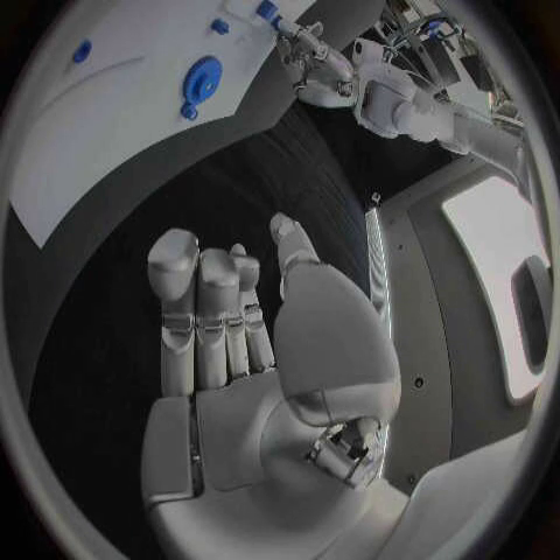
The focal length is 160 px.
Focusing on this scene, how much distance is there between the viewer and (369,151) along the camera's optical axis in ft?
6.51

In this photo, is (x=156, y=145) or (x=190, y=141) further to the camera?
(x=190, y=141)

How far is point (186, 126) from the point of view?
0.603ft

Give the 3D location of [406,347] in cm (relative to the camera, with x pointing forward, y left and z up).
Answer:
(111.1, -120.8, -49.9)

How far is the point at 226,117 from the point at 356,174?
9.334 feet

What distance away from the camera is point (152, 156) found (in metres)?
0.17

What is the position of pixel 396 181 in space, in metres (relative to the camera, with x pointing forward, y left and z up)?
(1.988, -2.008, 1.322)

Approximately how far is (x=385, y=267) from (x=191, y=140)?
2.14m

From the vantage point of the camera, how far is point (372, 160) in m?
2.04

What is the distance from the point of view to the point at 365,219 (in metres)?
2.49

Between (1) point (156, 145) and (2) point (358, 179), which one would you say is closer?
(1) point (156, 145)

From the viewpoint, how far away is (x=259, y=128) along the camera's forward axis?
0.50 metres

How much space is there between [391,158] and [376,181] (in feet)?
1.44

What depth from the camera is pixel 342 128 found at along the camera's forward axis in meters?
2.02

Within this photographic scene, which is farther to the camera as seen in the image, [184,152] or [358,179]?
[358,179]

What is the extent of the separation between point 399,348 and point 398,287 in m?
0.56

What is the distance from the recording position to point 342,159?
7.630ft
